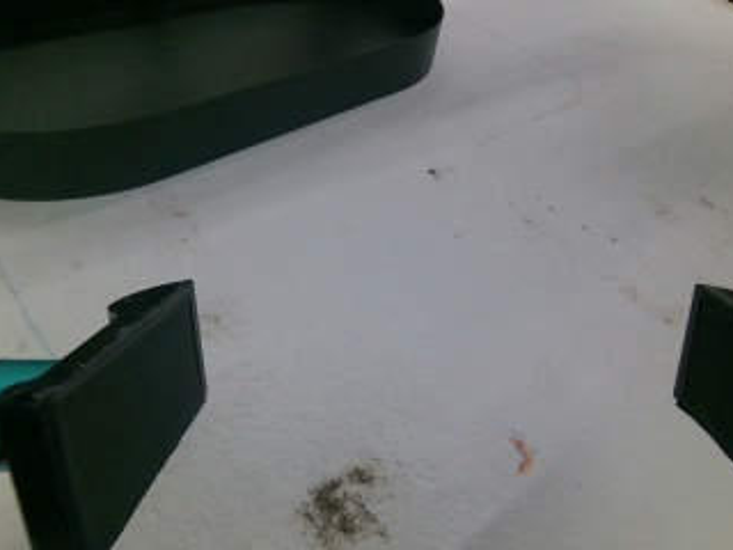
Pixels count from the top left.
Prompt: Give an estimate of the distance between pixel column 95, row 120 and pixel column 724, row 138. Measure in cm.
Response: The distance separating pixel column 95, row 120 and pixel column 724, row 138 is roughly 35.8 centimeters.

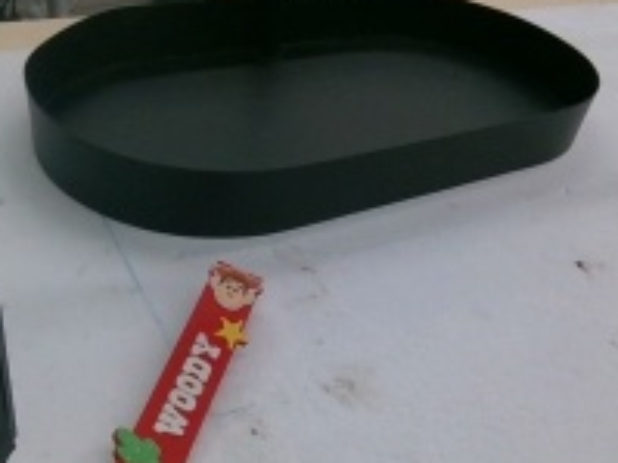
Prompt: Give an estimate of the distance between pixel column 225, row 265 and pixel column 467, row 54. Measure in cm.
Response: The distance separating pixel column 225, row 265 and pixel column 467, row 54 is roughly 27.8 centimeters.

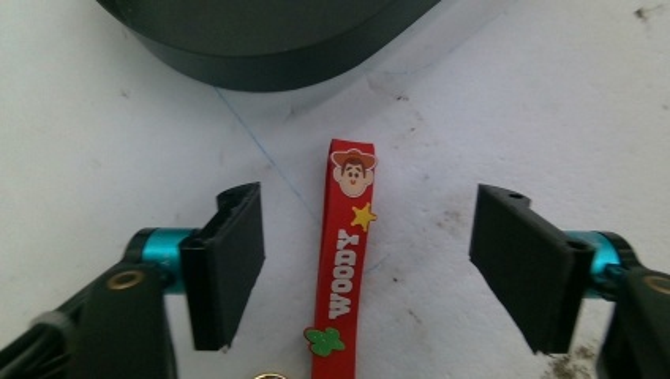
Prompt: Give an estimate of the distance between pixel column 425, row 21 and pixel column 642, row 116. Measure in cm.
Response: The distance separating pixel column 425, row 21 and pixel column 642, row 116 is roughly 10.1 centimeters.

